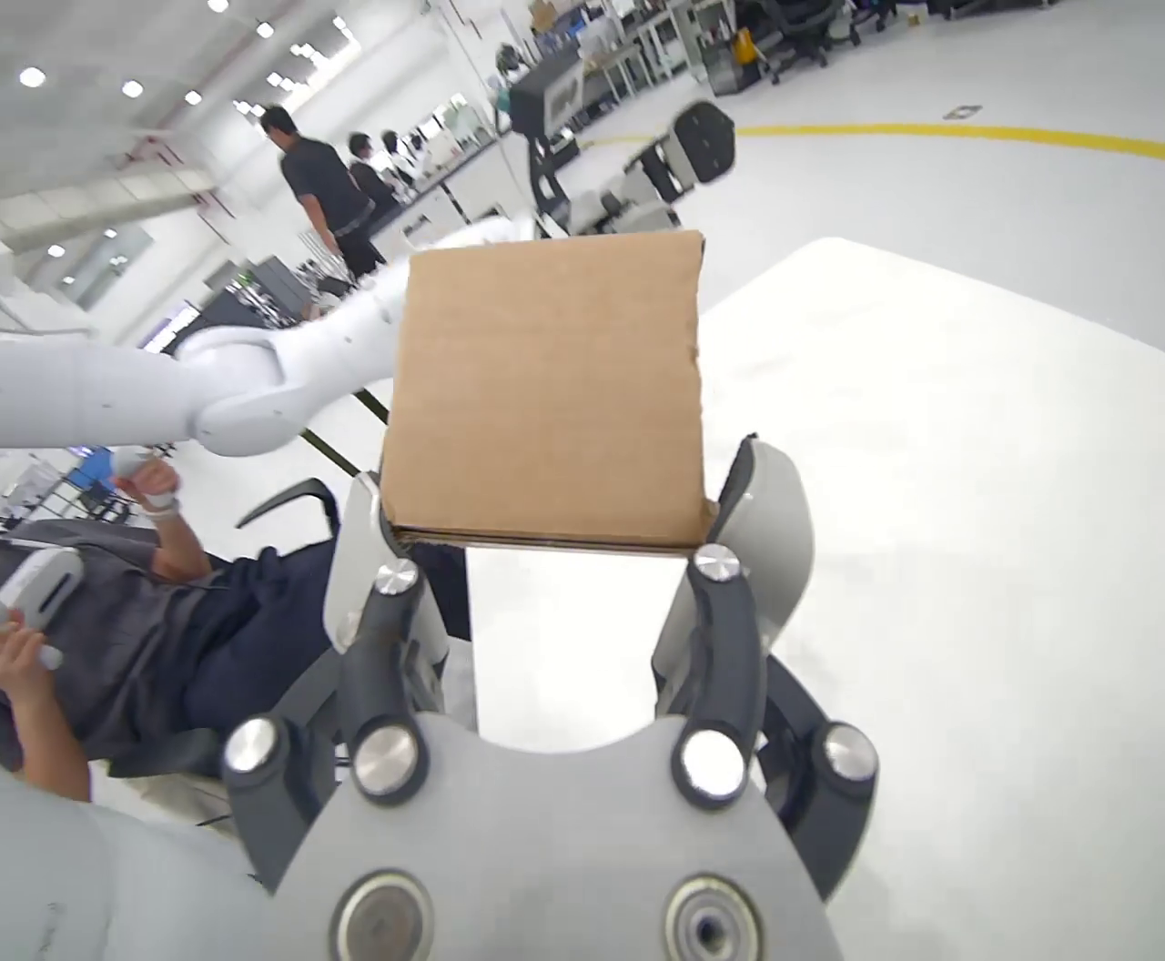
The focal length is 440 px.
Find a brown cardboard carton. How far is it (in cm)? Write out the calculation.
Position in the image: (548, 385)
Edges: (393, 398), (699, 390)
Size in pixels = √((699 - 393)² + (398 - 390)²) = 306 px
True size ≈ 7.7 cm
Distance = focal length × true size / size in pixels = 440 × 7.7 / 306 = 11.1 cm
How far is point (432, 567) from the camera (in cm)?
66.9
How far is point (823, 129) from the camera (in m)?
2.118
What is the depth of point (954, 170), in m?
1.390
